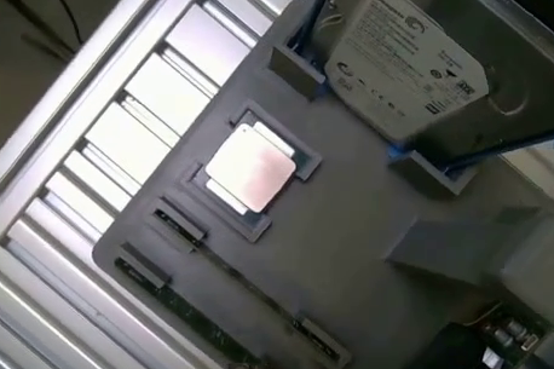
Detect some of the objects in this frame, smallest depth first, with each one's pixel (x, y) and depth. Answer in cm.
1. gray plastic block: [419, 171], 25.8 cm
2. gray plastic block: [294, 69], 26.0 cm

